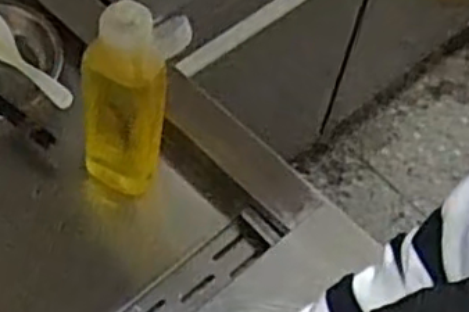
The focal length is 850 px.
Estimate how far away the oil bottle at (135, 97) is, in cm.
73.6
